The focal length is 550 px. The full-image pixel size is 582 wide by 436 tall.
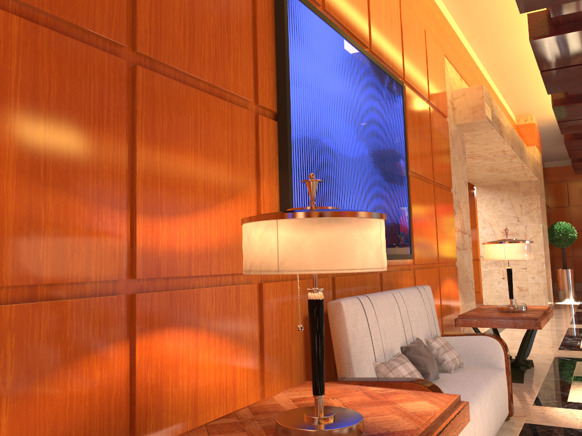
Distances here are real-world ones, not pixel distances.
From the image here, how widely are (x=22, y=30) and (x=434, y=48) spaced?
4.98m

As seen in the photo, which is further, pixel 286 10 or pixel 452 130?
pixel 452 130

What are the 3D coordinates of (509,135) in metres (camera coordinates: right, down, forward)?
(3.25, -1.23, 8.21)

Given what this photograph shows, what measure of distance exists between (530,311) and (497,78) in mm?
5395

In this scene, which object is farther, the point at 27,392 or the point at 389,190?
the point at 389,190

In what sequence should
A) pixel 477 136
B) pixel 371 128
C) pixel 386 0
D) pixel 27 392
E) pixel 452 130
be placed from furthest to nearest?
1. pixel 477 136
2. pixel 452 130
3. pixel 386 0
4. pixel 371 128
5. pixel 27 392

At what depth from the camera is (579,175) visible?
17616 millimetres

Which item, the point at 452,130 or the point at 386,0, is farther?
the point at 452,130

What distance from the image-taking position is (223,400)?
224cm

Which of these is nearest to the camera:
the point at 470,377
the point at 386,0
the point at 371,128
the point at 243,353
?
the point at 243,353

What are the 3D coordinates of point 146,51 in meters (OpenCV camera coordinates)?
(-0.52, -0.60, 1.97)

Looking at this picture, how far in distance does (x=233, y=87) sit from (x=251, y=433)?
145 centimetres

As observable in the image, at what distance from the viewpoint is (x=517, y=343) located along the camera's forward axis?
7.31 m

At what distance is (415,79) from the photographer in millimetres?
5070

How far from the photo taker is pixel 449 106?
253 inches

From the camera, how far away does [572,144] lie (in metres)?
10.8

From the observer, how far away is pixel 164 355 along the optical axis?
1.96 m

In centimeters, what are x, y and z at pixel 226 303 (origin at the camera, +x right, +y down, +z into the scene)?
(-27, 36, 230)

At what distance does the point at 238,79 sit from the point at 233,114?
178mm

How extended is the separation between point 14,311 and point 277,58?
1822mm

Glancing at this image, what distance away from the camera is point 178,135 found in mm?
2101

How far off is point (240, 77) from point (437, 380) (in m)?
2.14

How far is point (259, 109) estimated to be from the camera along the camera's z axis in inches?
105
